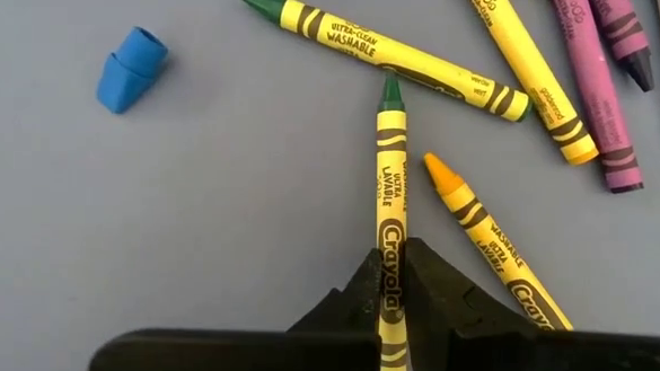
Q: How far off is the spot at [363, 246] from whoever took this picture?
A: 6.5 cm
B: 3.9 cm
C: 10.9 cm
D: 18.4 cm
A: C
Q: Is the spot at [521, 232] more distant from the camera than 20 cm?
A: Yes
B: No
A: B
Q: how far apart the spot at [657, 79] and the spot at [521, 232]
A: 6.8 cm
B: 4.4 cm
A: A
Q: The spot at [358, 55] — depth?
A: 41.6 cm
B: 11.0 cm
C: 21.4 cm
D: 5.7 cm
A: B
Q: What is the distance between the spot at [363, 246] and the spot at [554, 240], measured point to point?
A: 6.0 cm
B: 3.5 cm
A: A
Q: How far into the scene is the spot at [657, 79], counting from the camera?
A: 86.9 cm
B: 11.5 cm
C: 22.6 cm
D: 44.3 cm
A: B
